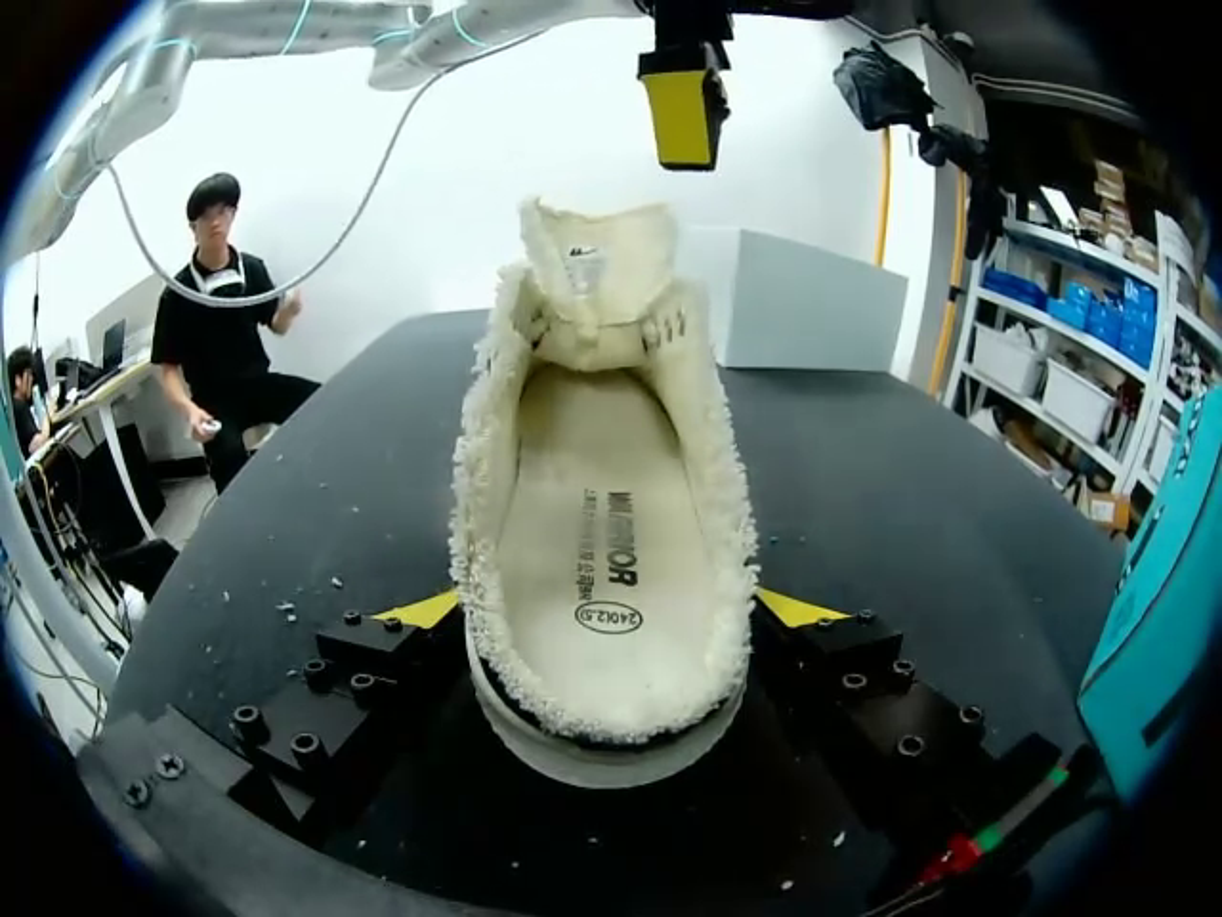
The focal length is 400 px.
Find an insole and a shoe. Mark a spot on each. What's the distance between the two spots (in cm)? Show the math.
Insole: pixel (606, 526), depth: about 11.6 cm
Shoe: pixel (596, 713), depth: about 6.6 cm
Offset across the image: about 2.9 cm
Depth offset = 11.6 - 6.6 = 5.0 cm
Distance = sqrt(offset across the image^2 + depth offset^2) = sqrt(2.9^2 + 5.0^2) = 5.8 cm
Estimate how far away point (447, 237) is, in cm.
119.4
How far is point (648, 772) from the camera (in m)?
0.068
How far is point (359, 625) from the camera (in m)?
0.073
